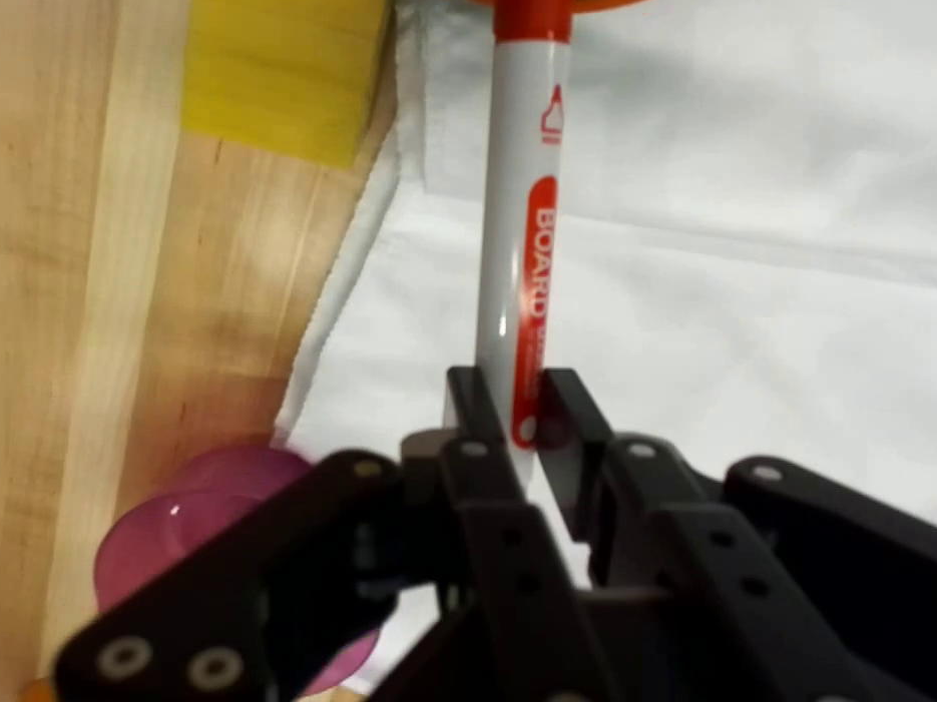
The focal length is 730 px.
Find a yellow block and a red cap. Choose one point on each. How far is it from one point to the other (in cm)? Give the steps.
Yellow block: at (286, 65), depth ≈ 20.0 cm
Red cap: at (533, 11), depth ≈ 14.5 cm
Difference in the image plane ≈ 5.7 cm
Depth difference = 20.0 - 14.5 = 5.5 cm
Total distance = √(difference in the image plane² + depth difference²) = √(5.7² + 5.5²) = 7.9 cm
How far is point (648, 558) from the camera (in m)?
0.102
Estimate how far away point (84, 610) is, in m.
0.382
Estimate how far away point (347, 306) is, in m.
0.282
